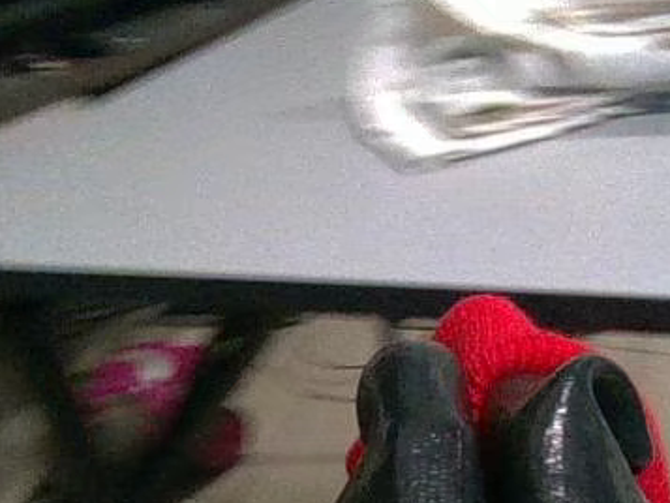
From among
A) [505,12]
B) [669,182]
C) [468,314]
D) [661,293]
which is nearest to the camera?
[468,314]

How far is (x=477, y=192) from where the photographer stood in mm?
371

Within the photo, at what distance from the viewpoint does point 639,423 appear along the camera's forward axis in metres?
0.08

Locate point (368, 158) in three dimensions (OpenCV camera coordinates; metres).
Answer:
(0.019, -0.050, 0.426)

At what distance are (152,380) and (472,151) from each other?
78.9 cm

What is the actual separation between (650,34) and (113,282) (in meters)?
0.31

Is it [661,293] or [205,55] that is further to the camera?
[205,55]

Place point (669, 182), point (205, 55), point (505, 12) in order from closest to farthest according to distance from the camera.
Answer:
point (669, 182) → point (505, 12) → point (205, 55)

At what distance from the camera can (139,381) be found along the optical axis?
1080mm

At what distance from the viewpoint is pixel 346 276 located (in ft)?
1.04

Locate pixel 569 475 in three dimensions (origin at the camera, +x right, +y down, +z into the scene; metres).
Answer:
(0.021, 0.020, 0.064)

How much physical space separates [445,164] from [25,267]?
211 millimetres

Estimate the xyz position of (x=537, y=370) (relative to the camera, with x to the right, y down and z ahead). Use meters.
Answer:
(0.025, 0.015, 0.093)

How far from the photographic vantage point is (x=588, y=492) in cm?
6.3

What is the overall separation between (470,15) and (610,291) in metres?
0.22

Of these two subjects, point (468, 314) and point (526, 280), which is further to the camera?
point (526, 280)

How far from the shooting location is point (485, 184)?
0.38 meters

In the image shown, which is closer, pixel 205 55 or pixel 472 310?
pixel 472 310

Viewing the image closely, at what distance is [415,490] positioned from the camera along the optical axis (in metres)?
0.06

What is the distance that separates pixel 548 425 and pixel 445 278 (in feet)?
0.78

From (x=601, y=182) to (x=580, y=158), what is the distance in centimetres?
3.0

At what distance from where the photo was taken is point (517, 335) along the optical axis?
100 mm

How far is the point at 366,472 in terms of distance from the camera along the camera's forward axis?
7.0 cm
